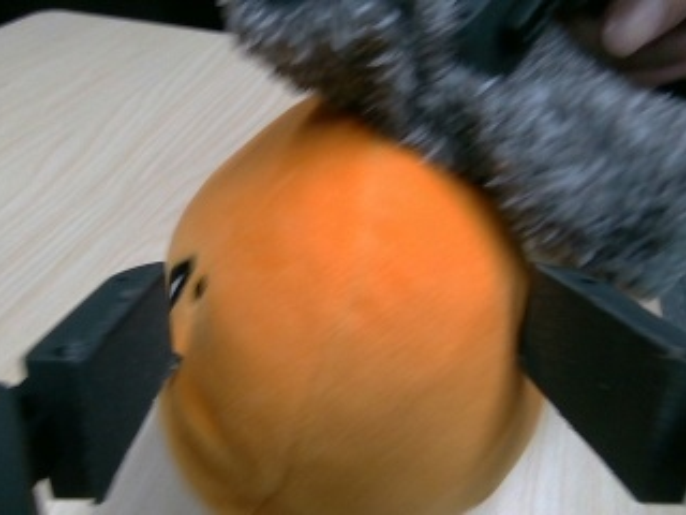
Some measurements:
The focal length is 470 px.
[INFO] shallower of the spot at (198, 179) and the spot at (556, 350): spot at (556, 350)
[INFO] the spot at (41, 269) distance from lens (millimetres): 225
[INFO] more distant: the spot at (46, 271) or the spot at (369, 125): spot at (46, 271)
[INFO] depth at the spot at (494, 445) (millimetres): 95
[INFO] true distance the spot at (46, 271) to the spot at (198, 179) (millimetres): 104
